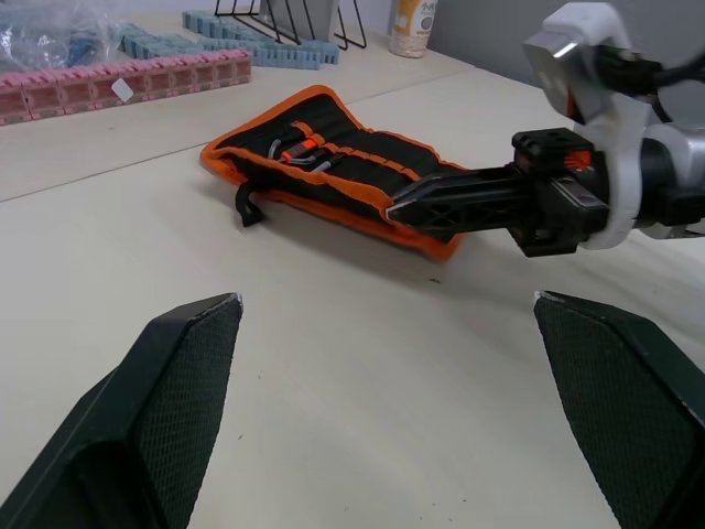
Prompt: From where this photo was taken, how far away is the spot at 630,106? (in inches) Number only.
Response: 7.6

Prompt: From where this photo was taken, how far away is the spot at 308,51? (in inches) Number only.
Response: 21.1

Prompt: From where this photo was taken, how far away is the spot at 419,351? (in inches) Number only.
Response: 8.2

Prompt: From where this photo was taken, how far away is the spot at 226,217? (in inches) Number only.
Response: 10.6

